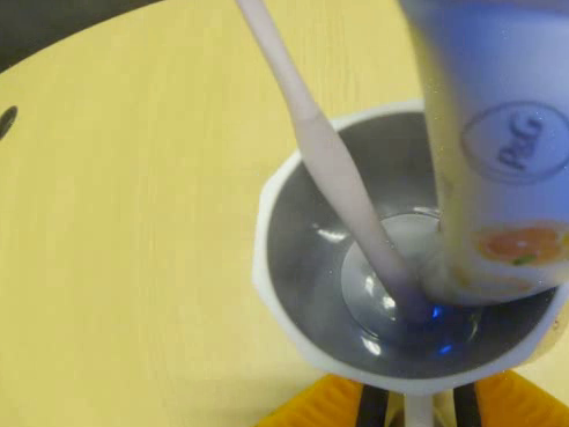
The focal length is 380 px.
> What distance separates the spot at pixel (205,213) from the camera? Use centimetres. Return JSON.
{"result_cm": 26.2}
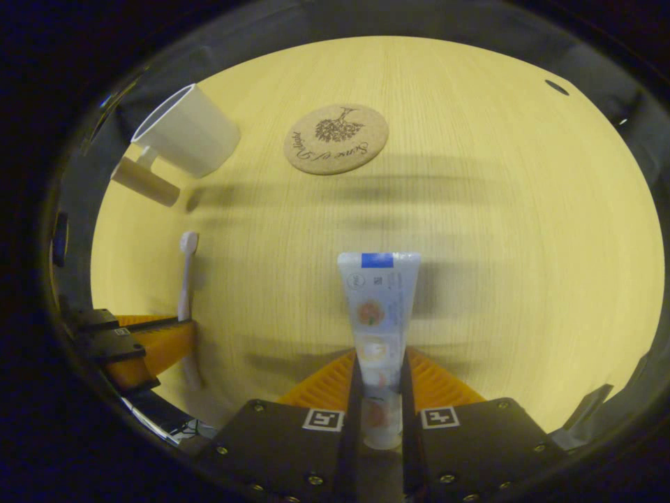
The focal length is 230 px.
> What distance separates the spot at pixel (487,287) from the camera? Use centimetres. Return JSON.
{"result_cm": 12.0}
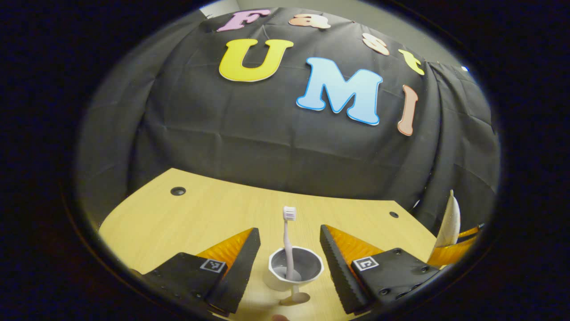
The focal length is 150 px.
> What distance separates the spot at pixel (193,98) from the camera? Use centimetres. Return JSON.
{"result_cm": 51.1}
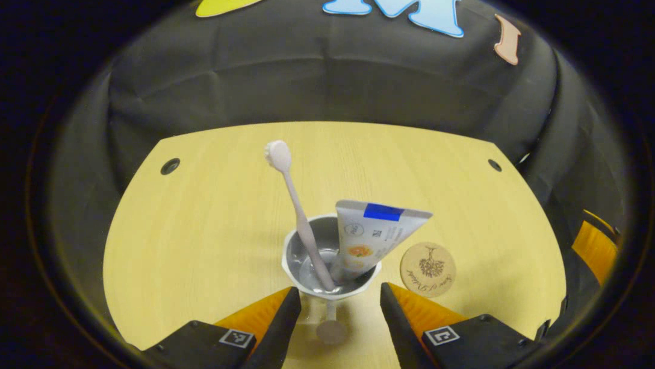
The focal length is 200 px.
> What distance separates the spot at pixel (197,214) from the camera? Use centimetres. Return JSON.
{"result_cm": 28.2}
